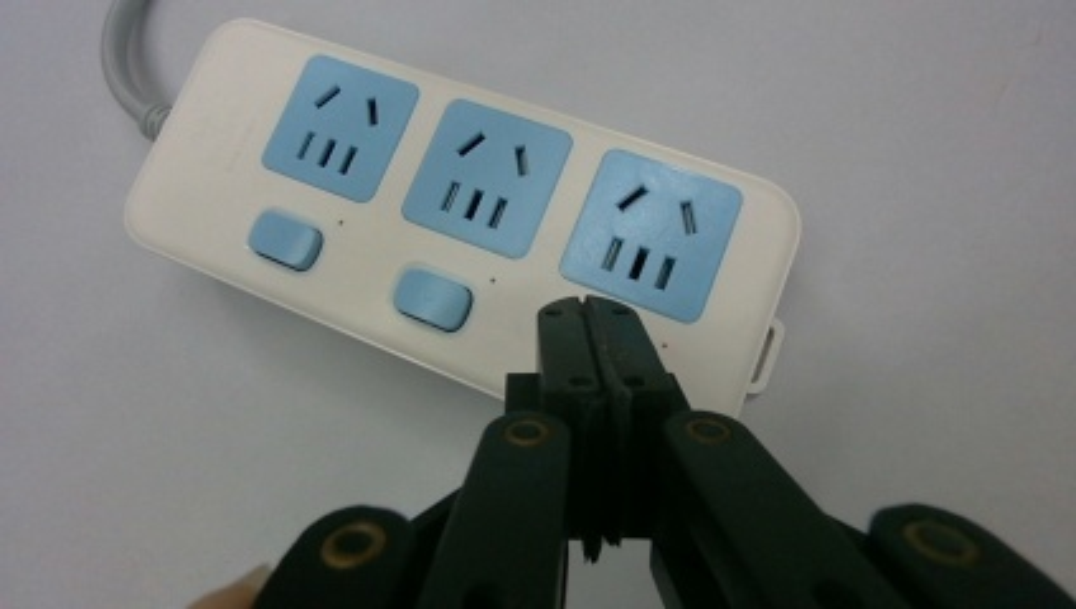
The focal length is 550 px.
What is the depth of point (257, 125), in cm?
14.5
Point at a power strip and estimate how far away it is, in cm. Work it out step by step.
Pixel: (402, 201)
Endpoints: (424, 364), (508, 100)
Size in pixels = sqrt((508 - 424)^2 + (364 - 100)^2) = 277 px
Actual size ≈ 6.9 cm
Depth = focal length * actual size / size in pixels = 550 * 6.9 / 277 = 13.7 cm
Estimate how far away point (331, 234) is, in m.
0.137
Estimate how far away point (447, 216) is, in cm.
13.4
